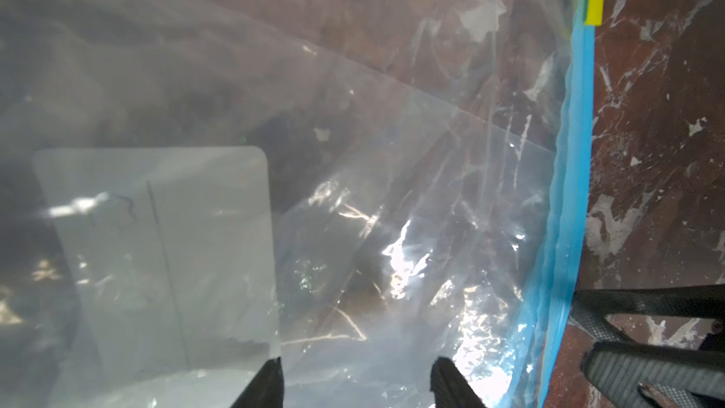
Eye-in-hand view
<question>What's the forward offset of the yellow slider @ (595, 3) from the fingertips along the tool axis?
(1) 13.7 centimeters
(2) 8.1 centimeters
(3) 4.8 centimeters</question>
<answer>(2) 8.1 centimeters</answer>
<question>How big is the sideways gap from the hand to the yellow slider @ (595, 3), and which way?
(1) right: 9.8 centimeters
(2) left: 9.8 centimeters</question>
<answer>(1) right: 9.8 centimeters</answer>
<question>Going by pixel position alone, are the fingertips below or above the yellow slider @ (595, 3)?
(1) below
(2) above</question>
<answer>(1) below</answer>
